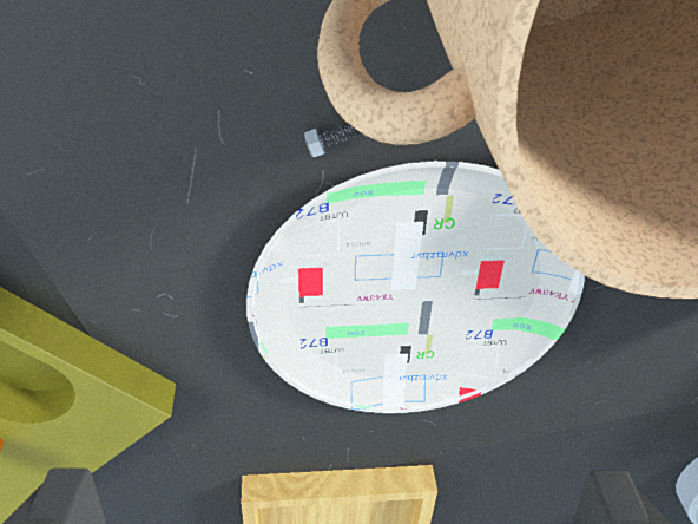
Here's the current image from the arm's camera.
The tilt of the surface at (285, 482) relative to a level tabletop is 90°.
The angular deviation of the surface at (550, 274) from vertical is 68°.
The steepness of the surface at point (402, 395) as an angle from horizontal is 27°.
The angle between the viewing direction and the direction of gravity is 40°.
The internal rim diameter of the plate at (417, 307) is 145 millimetres.
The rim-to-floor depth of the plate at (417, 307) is 8 millimetres.
